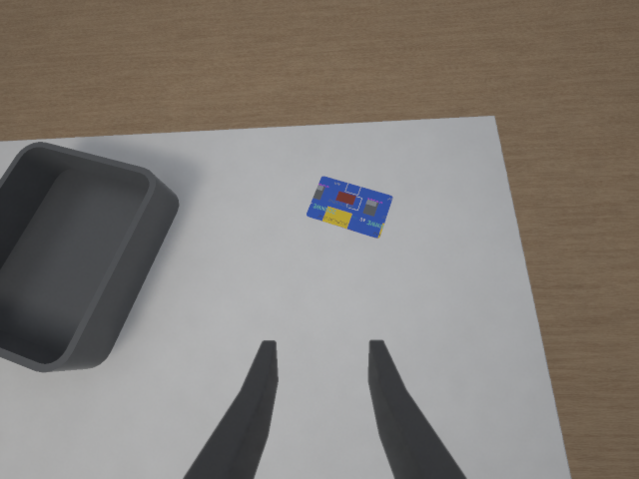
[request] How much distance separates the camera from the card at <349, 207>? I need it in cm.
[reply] 36.3
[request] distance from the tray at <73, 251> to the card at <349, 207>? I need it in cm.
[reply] 31.9
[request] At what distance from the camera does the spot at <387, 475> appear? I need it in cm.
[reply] 28.1
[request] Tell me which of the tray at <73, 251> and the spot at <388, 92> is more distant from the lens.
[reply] spot at <388, 92>
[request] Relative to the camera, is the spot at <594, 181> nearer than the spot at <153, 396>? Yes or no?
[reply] no
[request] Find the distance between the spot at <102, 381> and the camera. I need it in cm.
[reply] 32.4
